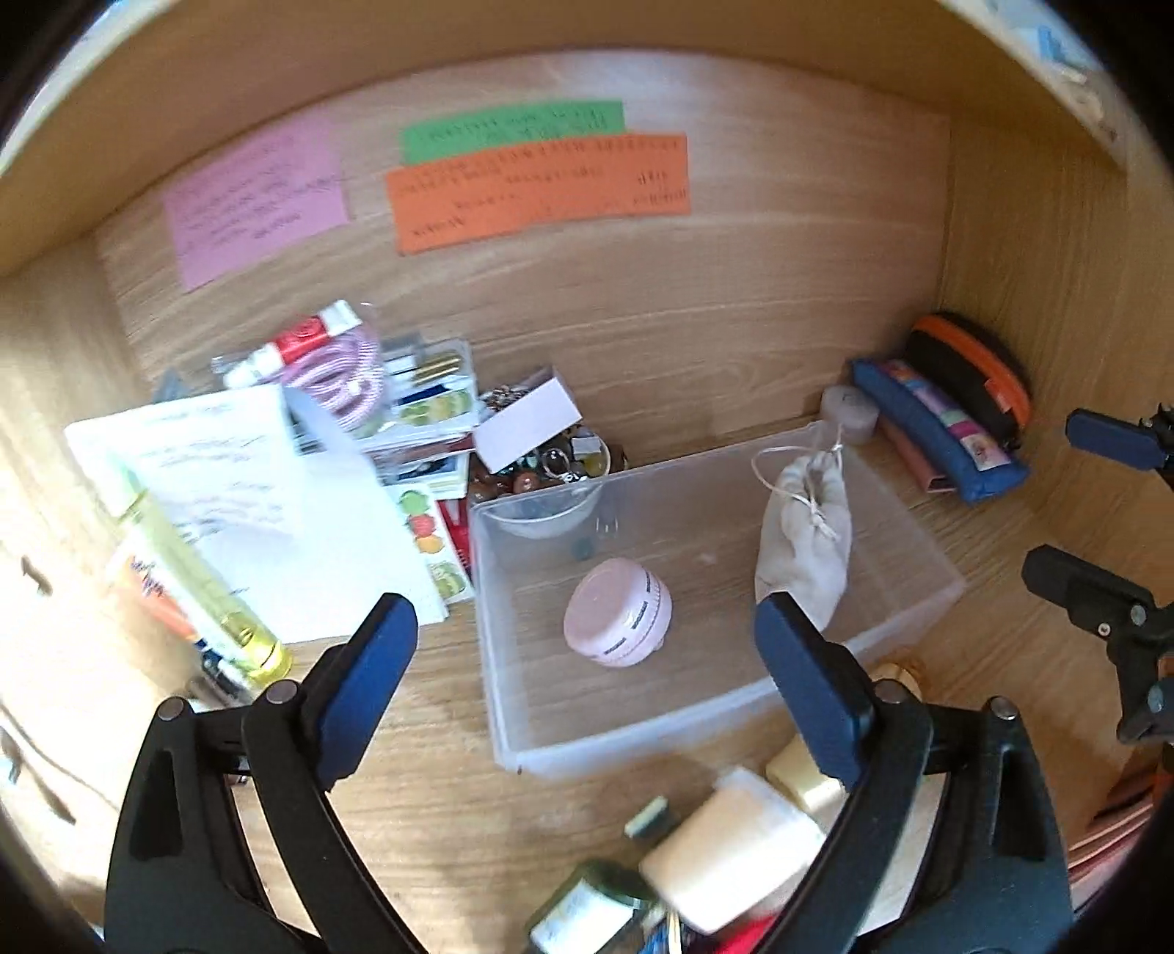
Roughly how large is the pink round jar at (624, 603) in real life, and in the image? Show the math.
Actual span ≈ 5.8 cm
Opposite edges: (596, 663), (642, 565)
Apparent span = √((642 − 596)² + (663 − 565)²) = 108 px
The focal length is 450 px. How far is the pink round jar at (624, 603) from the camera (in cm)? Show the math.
Depth = focal length × actual span ÷ apparent span = 450 × 5.8 ÷ 108 = 24.2 cm
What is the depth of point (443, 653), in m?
0.276
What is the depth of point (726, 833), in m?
0.133
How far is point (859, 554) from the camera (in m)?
0.281
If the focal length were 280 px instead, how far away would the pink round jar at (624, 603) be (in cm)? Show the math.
Depth = focal length × actual span ÷ apparent span = 280 × 5.8 ÷ 108 = 15.0 cm
